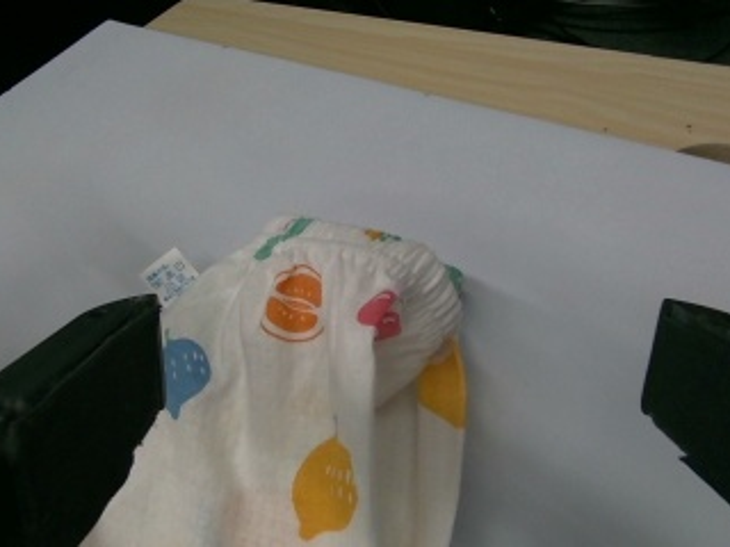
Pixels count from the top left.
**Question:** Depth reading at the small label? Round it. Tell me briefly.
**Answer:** About 24 centimeters.

